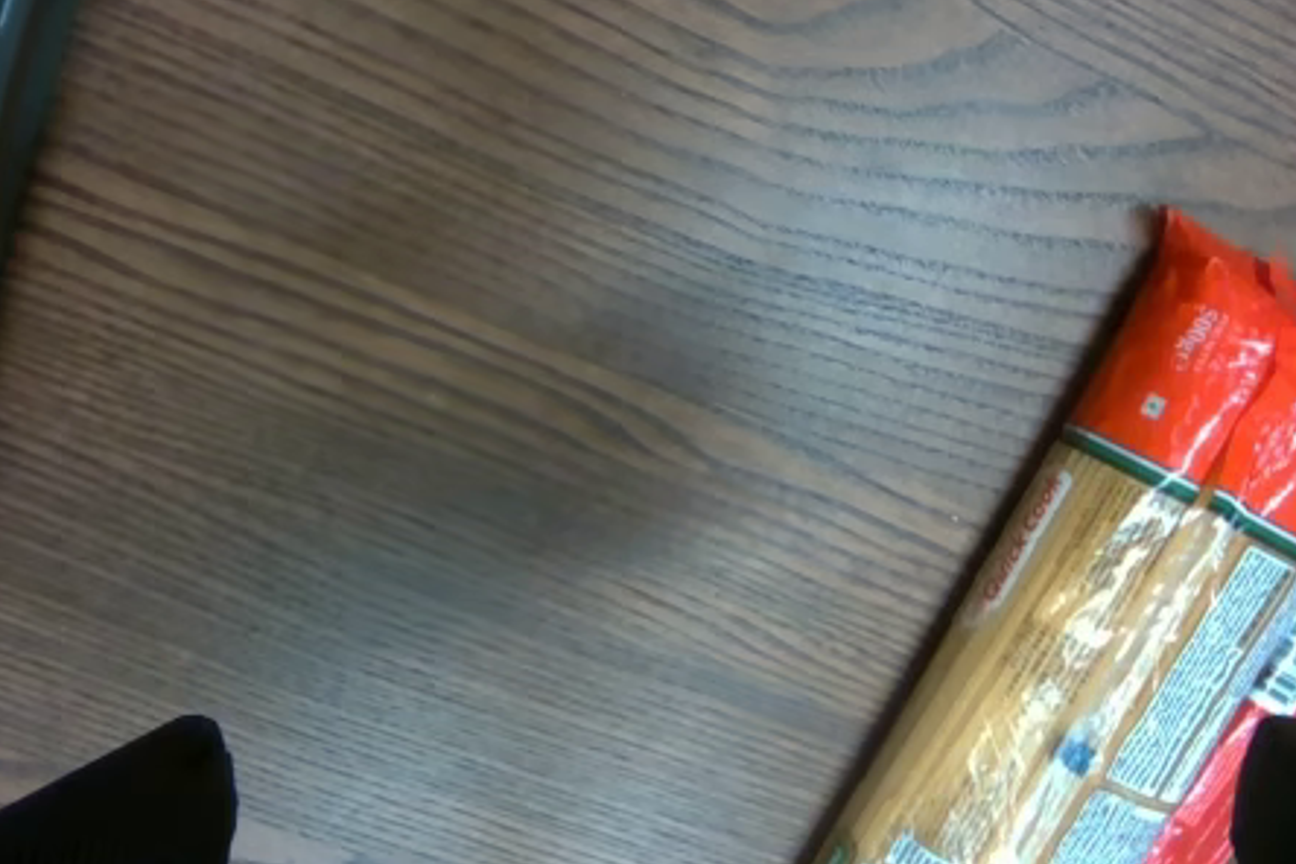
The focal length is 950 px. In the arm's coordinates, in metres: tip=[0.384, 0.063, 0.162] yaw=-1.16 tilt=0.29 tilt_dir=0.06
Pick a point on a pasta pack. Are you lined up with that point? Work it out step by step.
Pasta pack: at (1192, 503)
Spot straight below the gripper: (653, 442)
Error right in the picture ≈ 0.140 m
Error up in the picture ≈ -0.011 m
Picture right, in the arm's axes = (cos(yaw), sin(yaw)) = (cos(-1.16), sin(-1.16)) = (0.399, -0.917)
Picture up, in the arm's axes = (-sin(yaw), cos(yaw)) = (0.917, 0.399)
Move = error right × picture right + error up × picture up = 0.140 × (0.399, -0.917) + (-0.011) × (0.917, 0.399) = (0.046, -0.133) m
Goal = tip + move = (0.384, 0.063) + (0.046, -0.133) = (0.430, -0.070) m
Distance to move = √(0.046² + (-0.133)²) = 0.141 m
Lined up (within 0.02 m)? 0.141 ≥ 0.02, so no
